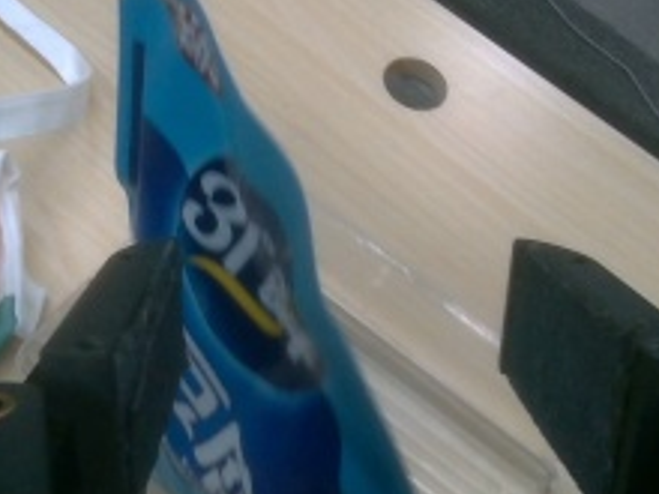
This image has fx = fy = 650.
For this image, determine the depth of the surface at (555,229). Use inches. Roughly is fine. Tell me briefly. Around 18 inches.
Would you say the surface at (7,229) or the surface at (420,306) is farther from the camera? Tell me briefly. The surface at (420,306) lies farther out.
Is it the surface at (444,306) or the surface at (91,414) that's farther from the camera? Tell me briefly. That's the surface at (444,306).
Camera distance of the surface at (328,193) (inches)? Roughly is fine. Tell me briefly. It's about 17 inches away.
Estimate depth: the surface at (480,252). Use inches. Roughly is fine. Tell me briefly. That's 17 inches.
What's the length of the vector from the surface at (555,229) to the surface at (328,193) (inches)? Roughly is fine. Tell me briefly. Just about 6 inches.
